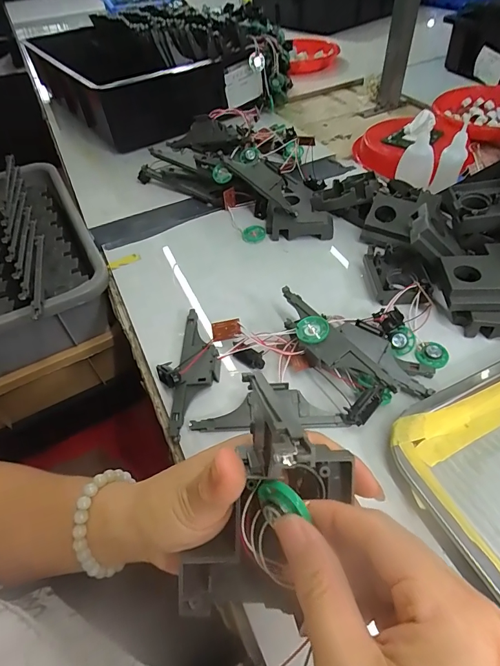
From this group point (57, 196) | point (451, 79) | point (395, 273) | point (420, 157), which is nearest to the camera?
point (395, 273)

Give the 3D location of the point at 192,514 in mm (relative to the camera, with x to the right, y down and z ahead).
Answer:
(-26, 81, 173)

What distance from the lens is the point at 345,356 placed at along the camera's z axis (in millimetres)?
331

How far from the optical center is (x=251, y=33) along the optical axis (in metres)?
0.698

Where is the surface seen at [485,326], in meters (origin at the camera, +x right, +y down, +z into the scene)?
(0.220, -0.006, 0.361)

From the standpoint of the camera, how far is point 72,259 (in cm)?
48.9

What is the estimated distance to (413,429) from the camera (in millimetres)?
297

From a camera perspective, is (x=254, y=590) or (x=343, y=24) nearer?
(x=254, y=590)

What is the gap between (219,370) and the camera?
0.355 meters

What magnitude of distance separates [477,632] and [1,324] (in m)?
0.452

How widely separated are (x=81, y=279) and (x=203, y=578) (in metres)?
0.374

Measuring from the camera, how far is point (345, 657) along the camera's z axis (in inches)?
4.72

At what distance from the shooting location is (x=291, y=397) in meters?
0.326

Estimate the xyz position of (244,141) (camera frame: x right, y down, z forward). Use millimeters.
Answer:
(-7, -259, 522)

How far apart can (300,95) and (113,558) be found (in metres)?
0.929

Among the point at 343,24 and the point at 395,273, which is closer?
the point at 395,273

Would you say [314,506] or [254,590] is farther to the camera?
[254,590]

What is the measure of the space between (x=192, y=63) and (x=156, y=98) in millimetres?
84

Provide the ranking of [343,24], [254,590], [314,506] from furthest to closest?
1. [343,24]
2. [254,590]
3. [314,506]

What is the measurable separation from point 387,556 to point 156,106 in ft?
2.461

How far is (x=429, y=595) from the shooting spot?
0.387 feet

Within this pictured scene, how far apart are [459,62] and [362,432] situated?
89.8 centimetres

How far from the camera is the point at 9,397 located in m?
0.506
